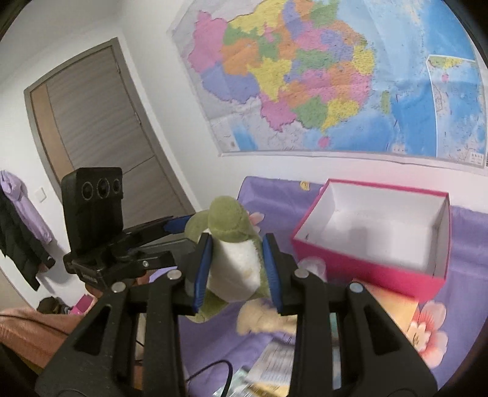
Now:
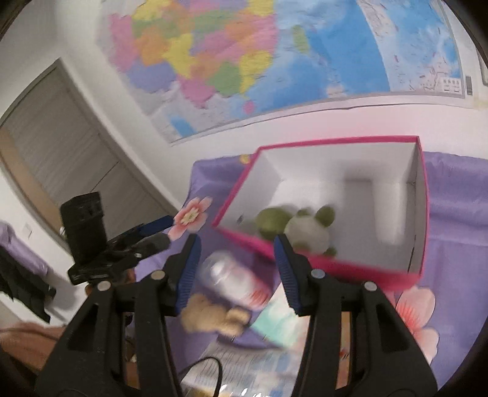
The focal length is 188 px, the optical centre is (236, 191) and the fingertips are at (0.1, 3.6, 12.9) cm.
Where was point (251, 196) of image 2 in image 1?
[317, 218]
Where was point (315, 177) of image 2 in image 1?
[367, 212]
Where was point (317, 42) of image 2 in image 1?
[397, 109]
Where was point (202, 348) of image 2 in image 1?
[261, 347]
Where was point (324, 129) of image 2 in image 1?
[380, 176]
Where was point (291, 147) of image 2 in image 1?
[354, 184]
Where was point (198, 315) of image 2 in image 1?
[260, 316]
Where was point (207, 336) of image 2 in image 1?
[267, 336]
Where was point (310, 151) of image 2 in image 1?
[370, 190]
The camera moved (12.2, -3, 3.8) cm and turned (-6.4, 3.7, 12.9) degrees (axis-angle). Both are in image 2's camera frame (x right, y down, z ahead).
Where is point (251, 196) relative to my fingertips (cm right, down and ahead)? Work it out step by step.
Same point in image 1: (317, 218)
Lens distortion: too large to triangulate
Estimated depth ≈ 33.7 cm
Right of the camera = (x - centre x) · depth / focal length = (251 - 236) · 33.7 / 188 = 2.7 cm
Down from the camera = (y - centre y) · depth / focal length = (196 - 191) · 33.7 / 188 = 0.9 cm
Offset = (right, down, depth) - fingertips = (2.7, 0.9, 33.7) - (0.1, 3.6, 12.9) = (2.6, -2.7, 20.8) cm
Between the fingers? no
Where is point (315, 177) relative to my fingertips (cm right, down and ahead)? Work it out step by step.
Same point in image 1: (367, 212)
Lens distortion: too large to triangulate
Estimated depth ≈ 32.6 cm
Right of the camera ≈ 14.7 cm
Down from the camera ≈ -2.7 cm
Offset = (right, down, depth) - fingertips = (14.7, -2.7, 32.6) - (0.1, 3.6, 12.9) = (14.6, -6.3, 19.7) cm
Between the fingers? no
